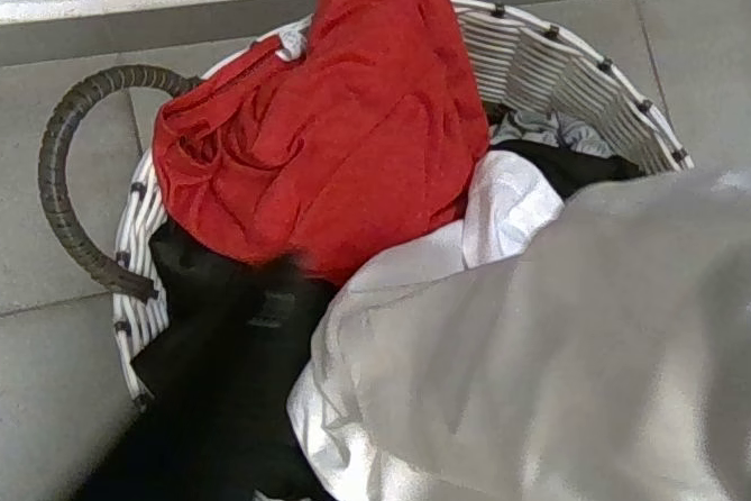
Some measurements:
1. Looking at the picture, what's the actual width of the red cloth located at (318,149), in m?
0.191 m
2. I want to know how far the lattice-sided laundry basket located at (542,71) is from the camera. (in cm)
50.5 cm
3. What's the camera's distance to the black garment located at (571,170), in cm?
49.8 cm
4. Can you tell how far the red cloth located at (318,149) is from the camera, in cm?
40.7 cm
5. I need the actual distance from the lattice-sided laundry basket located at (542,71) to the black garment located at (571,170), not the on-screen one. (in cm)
7.3 cm
